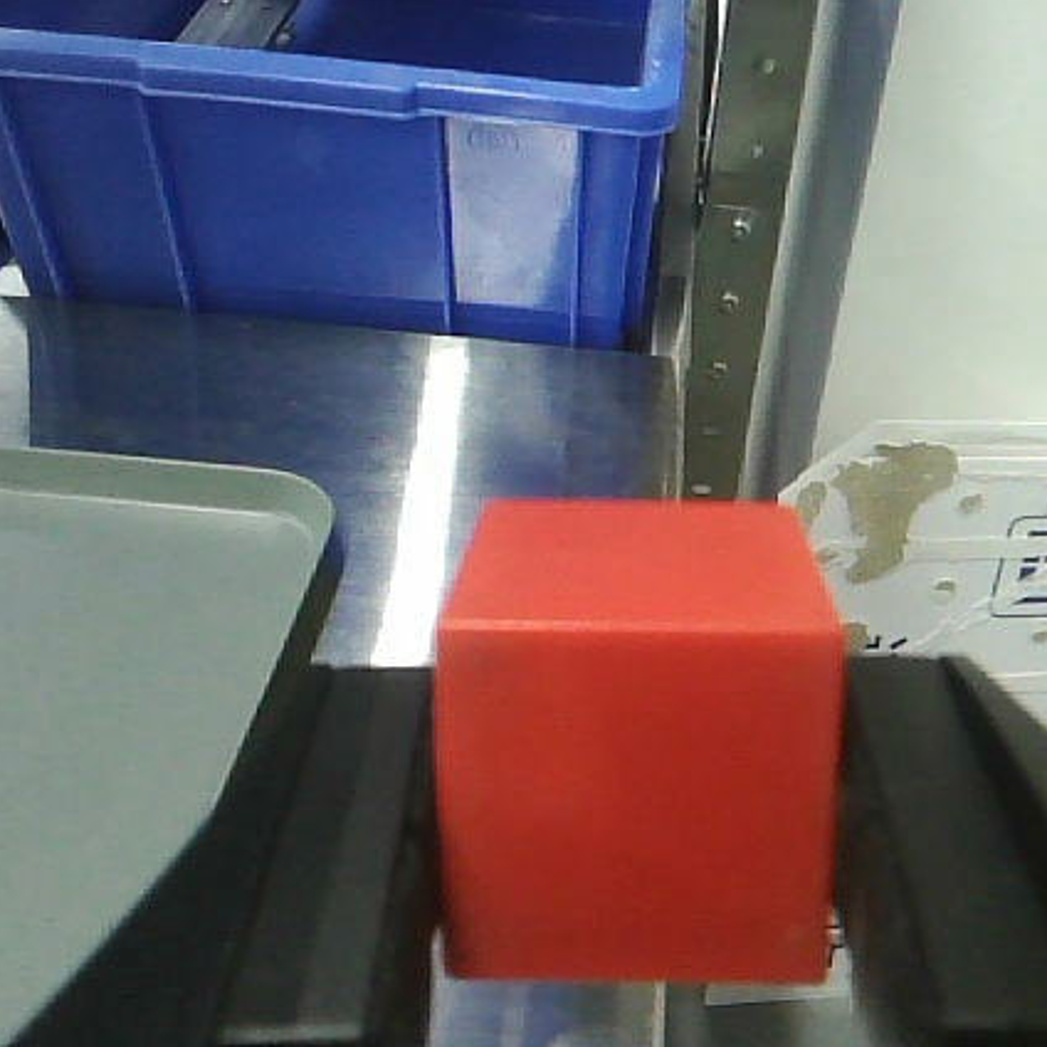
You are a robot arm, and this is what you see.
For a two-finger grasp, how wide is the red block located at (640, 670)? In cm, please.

About 3.2 centimetres across.

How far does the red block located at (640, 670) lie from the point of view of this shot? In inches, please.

The camera is 3.8 inches from the red block located at (640, 670).

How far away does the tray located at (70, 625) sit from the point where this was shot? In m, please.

0.420 metres.

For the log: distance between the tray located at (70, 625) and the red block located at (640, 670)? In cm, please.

It comes to 38.0 centimetres.

